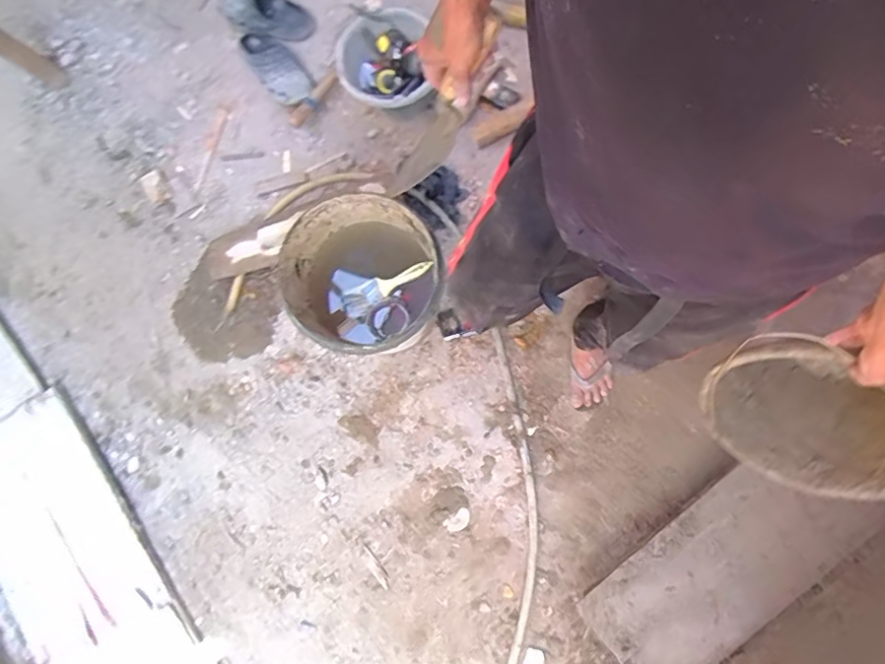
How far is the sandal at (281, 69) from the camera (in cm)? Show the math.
Edge pixels: (251, 33), (301, 102)
Real span ≈ 22.6 cm
Span in the image = sqrt((301 - 251)^2 + (102 - 33)^2) = 85 px
Focal length ≈ 550 px
Distance = focal length * real span / span in the image = 550 * 22.6 / 85 = 146.2 cm
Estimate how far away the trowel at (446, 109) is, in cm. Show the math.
Edge pixels: (438, 11), (391, 196)
Real span ≈ 24.5 cm
Span in the image = sqrt((438 - 391)^2 + (196 - 11)^2) = 191 px
Distance = focal length * real span / span in the image = 550 * 24.5 / 191 = 70.5 cm
